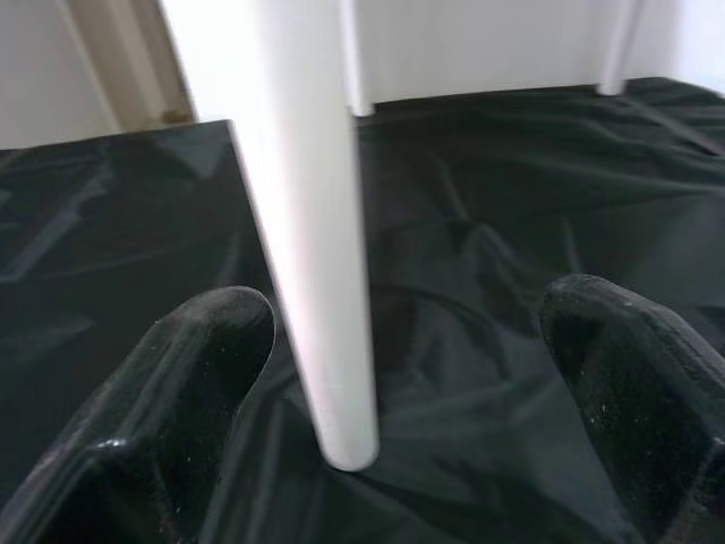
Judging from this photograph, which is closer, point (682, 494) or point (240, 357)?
point (682, 494)

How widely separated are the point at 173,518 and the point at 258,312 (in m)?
0.041

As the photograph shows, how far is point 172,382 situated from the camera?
6.3 centimetres

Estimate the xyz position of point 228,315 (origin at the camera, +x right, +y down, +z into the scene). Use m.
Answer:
(-0.024, 0.008, 0.081)

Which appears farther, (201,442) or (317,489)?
(317,489)

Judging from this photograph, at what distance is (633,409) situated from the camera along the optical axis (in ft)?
0.230

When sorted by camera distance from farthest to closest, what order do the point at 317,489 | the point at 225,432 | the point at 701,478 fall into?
the point at 317,489, the point at 225,432, the point at 701,478

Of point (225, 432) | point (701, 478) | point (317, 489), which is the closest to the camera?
point (701, 478)

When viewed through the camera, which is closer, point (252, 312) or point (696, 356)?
point (696, 356)

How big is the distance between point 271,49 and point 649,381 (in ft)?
0.325

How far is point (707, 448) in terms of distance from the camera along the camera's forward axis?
0.057 meters

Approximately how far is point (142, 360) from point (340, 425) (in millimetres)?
122

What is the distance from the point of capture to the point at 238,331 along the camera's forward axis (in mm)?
82

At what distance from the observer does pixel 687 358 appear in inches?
2.48

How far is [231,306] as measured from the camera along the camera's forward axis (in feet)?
0.280

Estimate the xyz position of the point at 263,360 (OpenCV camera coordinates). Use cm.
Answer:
(-2.2, 1.9, 9.7)

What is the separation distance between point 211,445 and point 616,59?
0.666 m

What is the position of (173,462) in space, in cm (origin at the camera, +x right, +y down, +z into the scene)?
(-2.6, 2.6, 6.2)

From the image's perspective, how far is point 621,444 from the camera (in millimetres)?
73

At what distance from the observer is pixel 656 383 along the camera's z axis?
0.065 meters

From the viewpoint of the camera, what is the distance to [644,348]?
0.223 feet

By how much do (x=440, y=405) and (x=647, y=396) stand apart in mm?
163

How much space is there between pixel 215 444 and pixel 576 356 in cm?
6.7
